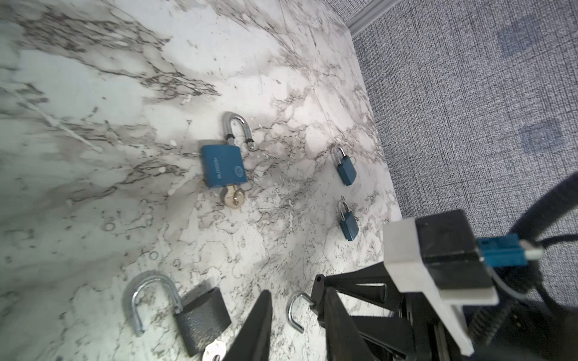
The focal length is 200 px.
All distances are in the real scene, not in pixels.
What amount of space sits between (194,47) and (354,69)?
517 mm

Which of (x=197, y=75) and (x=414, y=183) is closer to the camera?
(x=197, y=75)

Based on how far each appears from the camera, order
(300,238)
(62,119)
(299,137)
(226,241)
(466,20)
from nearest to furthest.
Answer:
(62,119) < (226,241) < (300,238) < (299,137) < (466,20)

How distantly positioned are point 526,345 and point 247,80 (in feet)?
1.078

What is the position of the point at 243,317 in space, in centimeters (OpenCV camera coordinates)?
(-2.0, 4.5, 7.3)

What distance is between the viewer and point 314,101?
36.5 cm

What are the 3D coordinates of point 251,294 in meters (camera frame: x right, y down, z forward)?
(-0.043, 0.095, 0.187)

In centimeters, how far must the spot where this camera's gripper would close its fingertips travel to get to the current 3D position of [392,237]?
6.7

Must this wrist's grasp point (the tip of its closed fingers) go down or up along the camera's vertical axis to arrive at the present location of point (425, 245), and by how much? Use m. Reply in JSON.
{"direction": "up", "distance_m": 0.021}

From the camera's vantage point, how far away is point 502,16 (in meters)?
0.499

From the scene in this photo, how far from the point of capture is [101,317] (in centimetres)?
11.4

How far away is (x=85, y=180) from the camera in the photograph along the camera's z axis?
0.399 feet

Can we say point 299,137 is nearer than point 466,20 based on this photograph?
Yes

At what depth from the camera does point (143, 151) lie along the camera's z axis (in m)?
0.148

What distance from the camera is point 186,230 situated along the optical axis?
158mm

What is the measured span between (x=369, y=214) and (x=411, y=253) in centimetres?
34.6

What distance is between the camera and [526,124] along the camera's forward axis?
19.65 inches

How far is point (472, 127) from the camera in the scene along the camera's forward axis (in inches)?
22.04

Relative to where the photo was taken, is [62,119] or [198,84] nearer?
[62,119]

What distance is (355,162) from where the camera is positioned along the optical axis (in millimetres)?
448

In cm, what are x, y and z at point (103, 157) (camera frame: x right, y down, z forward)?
(-12.6, -1.7, 13.0)

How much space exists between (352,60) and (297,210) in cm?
53.6

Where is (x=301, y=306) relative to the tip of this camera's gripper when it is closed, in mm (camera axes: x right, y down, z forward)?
(5, 78, 137)

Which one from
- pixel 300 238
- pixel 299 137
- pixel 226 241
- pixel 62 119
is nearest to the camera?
pixel 62 119

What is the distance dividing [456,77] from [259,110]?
613mm

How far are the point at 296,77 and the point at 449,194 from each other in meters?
0.569

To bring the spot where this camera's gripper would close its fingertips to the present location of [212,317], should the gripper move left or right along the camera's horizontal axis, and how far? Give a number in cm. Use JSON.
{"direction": "left", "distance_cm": 6.1}
